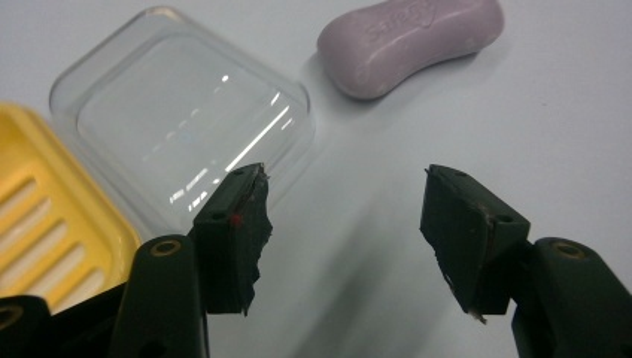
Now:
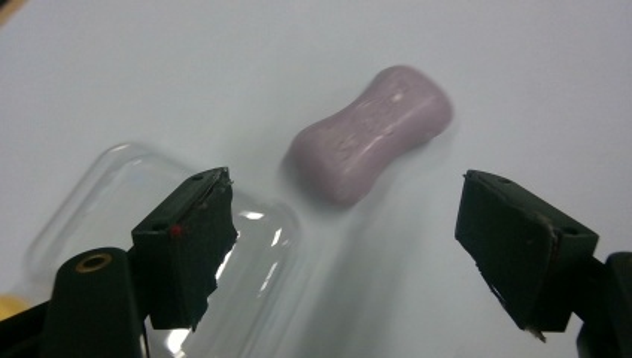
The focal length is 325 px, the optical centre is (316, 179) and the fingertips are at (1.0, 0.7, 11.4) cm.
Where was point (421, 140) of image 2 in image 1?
[462, 48]
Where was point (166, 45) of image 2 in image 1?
out of view
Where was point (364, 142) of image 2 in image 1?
[397, 30]
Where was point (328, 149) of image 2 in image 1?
[356, 31]
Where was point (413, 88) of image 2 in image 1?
out of view
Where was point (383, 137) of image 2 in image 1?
[419, 30]
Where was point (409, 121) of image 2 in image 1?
[452, 20]
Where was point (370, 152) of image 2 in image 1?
[401, 41]
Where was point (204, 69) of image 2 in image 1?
out of view
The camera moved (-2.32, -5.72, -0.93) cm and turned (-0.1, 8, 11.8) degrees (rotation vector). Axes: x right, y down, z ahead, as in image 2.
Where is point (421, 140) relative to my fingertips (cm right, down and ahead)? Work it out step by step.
Same point in image 1: (462, 48)
Lens distortion: small
Corrected for the turn = (462, 48) rotated by (0.1, -8, -11.8) degrees = (383, 32)
Shift in y = 32 - 140 = -108 px
Pixels from centre = 32 - 179 = -147 px
Depth = (focal length * move down - pixels from centre * move ahead) / shift = (325 * (-5.72) - (-147) * (-0.93)) / (-108) = (-1859 - 136.71) / (-108) = -1995.71 / (-108) = 18.5 cm
Right of the camera = (x - centre x) * depth / focal length = (421 - 316) * 18.5 / 325 = 6.0 cm
Down from the camera = (y - centre y) * depth / focal length = (140 - 179) * 18.5 / 325 = -2.2 cm
From the fingertips = (right, down, depth) - fingertips = (6.0, -2.2, 18.5) - (1.0, 0.7, 11.4) = (5.0, -2.9, 7.1) cm
If I closed now, would that point be between the fingertips? no
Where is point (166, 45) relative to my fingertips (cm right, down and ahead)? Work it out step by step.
Same point in image 1: out of view, so can't triangulate
Depth: about 24.1 cm
Right of the camera = (x - centre x) * depth / focal length = (166 - 316) * 24.1 / 325 = -11.1 cm
Down from the camera = (y - centre y) * depth / focal length = (45 - 179) * 24.1 / 325 = -9.9 cm
From the fingertips = (right, down, depth) - fingertips = (-11.1, -9.9, 24.1) - (1.0, 0.7, 11.4) = (-12.1, -10.6, 12.7) cm
If I closed now, would that point be between the fingertips? no
